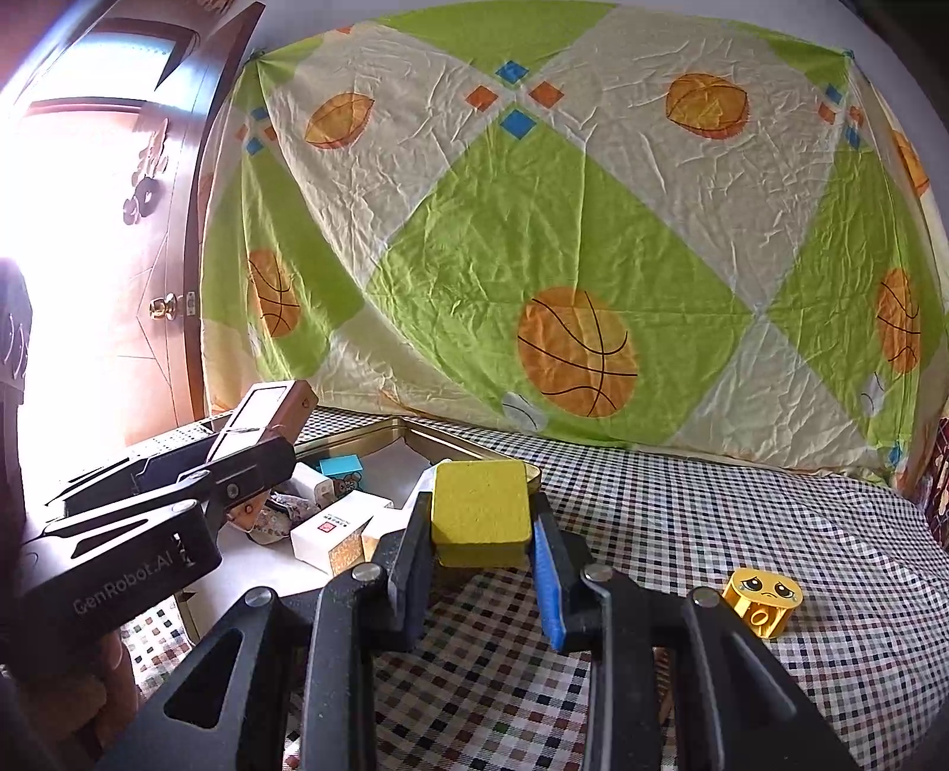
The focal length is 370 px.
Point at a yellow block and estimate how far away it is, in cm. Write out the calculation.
Location: (479, 499)
Edge pixels: (480, 460), (482, 567)
Size in the image = sqrt((482 - 480)^2 + (567 - 460)^2) = 107 px
Physical size: about 3.3 cm
Depth = focal length * physical size / size in the image = 370 * 3.3 / 107 = 11.4 cm
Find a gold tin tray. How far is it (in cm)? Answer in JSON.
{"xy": [436, 445], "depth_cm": 38.6}
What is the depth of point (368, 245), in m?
0.472
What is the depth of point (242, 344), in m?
0.620
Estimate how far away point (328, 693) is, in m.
0.041
